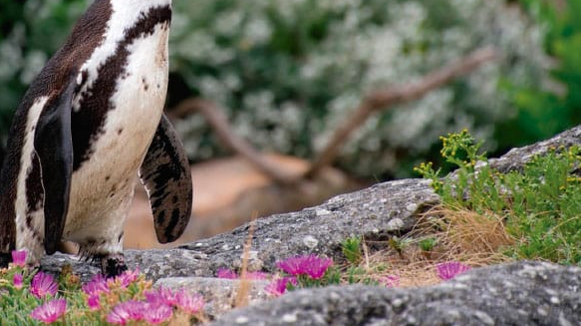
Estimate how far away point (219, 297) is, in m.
6.074
